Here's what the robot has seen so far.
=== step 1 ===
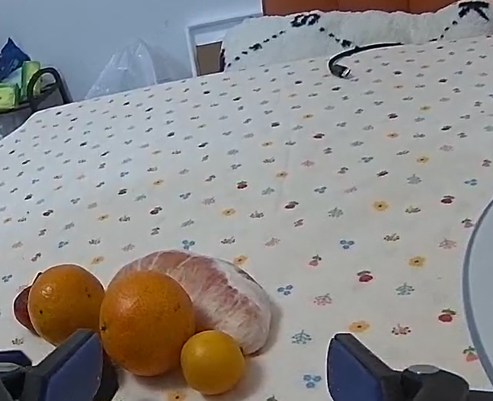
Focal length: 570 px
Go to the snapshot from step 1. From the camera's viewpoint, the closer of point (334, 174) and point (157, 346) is point (157, 346).
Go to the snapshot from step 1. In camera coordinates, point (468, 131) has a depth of 14 in.
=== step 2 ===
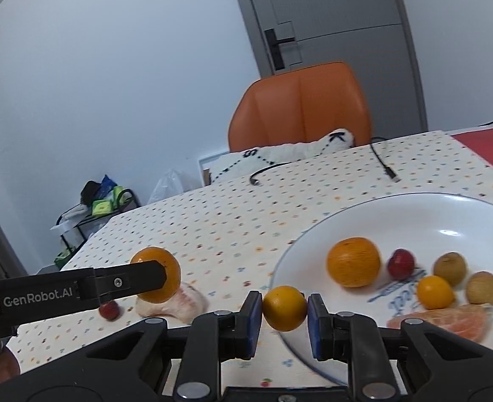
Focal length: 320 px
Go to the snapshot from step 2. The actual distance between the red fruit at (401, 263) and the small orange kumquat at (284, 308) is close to 5 in.
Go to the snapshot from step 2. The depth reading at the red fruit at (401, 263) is 8 in.
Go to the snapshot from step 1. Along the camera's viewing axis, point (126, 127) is 20 in out.
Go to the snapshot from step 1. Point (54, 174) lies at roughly 18 in from the camera.
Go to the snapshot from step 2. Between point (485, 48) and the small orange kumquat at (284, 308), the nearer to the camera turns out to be the small orange kumquat at (284, 308).
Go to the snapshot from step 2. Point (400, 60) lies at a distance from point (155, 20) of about 56 in.
